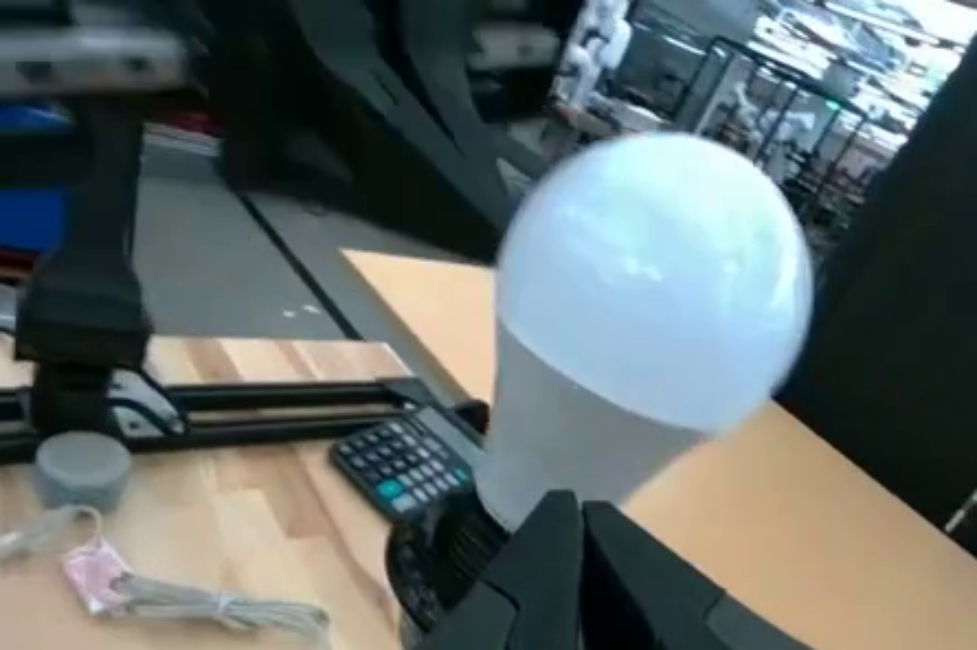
[request] If detections are sorted by top-left-origin y in ascending order, which comes first, the calculator or the bulb?
[reply] The bulb
[request] If someone wrongly assumed the bulb and the calculator were equally far from the camera, would they underestimate or overestimate how big the bulb is compared with the calculator?
[reply] Overestimate
[request] Suppose a robot drags the bulb a little to the left. Relative to the image, is that away from the centre or toward the centre?
[reply] Toward the centre
[request] Towing the bulb and the calculator away from the lens together, is the bulb the trailing one?
[reply] Yes
[request] Which way should I slide the crop box to centre the bulb, left or right?
[reply] Right
